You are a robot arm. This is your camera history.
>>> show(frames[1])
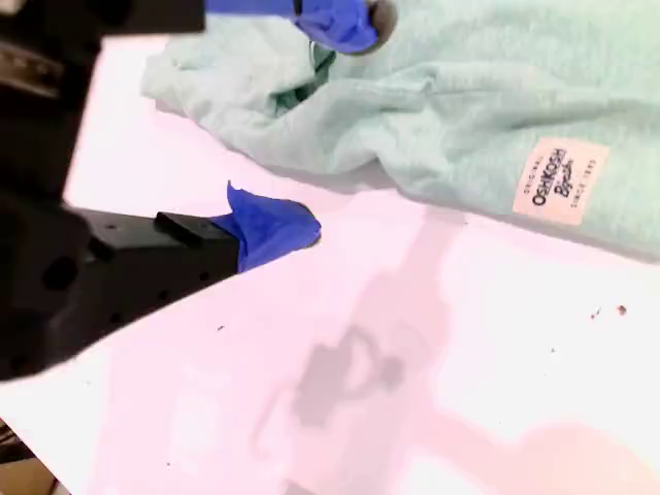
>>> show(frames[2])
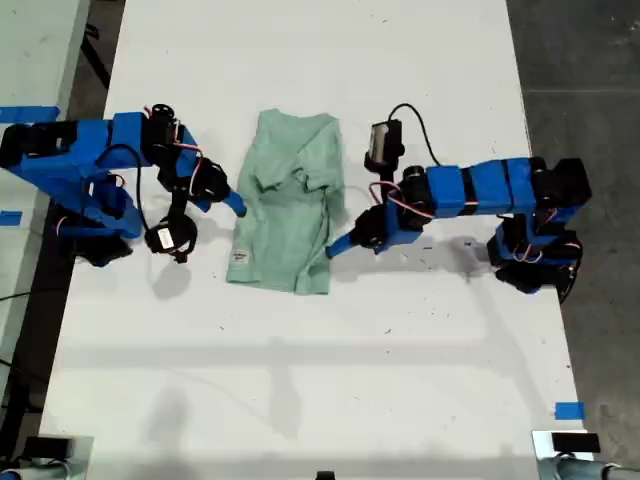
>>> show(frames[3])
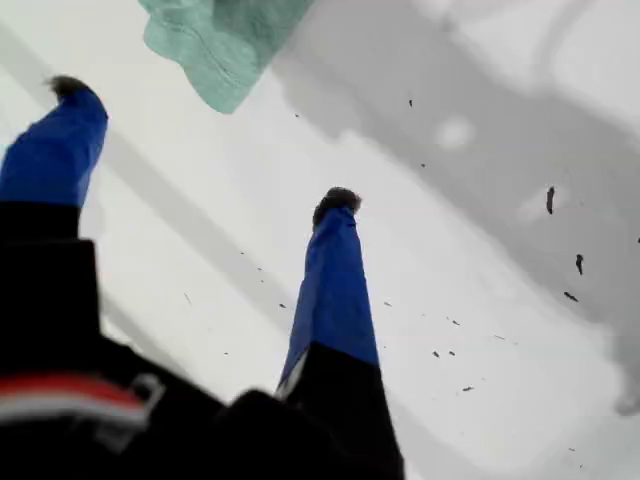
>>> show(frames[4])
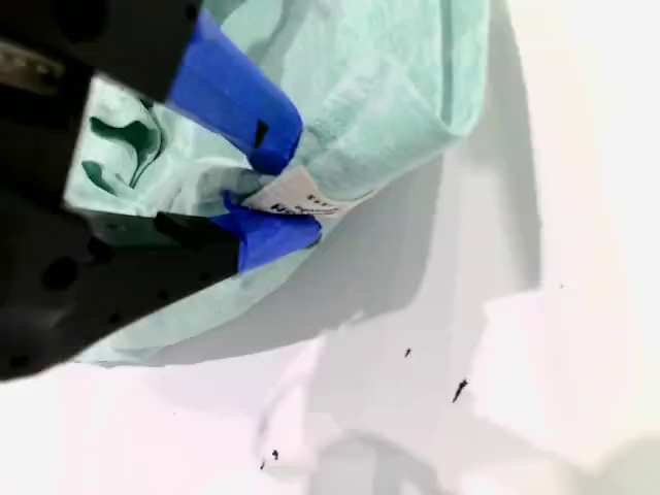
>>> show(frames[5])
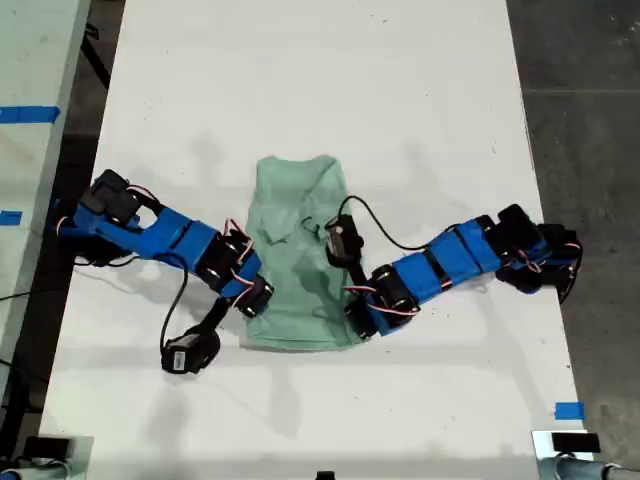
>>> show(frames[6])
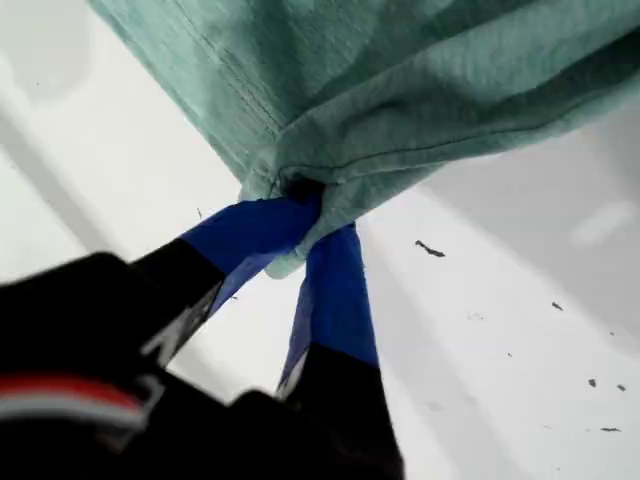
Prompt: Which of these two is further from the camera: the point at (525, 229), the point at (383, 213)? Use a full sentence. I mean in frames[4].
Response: Between the point at (525, 229) and the point at (383, 213), the greater distance from the camera belongs to the point at (383, 213).

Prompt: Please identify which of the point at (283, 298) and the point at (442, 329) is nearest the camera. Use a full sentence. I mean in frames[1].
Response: Depth-wise, of the point at (283, 298) and the point at (442, 329), the nearer is the point at (442, 329).

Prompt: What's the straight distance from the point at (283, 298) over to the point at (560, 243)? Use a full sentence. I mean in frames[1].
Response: In the real scene, the point at (283, 298) and the point at (560, 243) are separated by 0.12m, point to point.

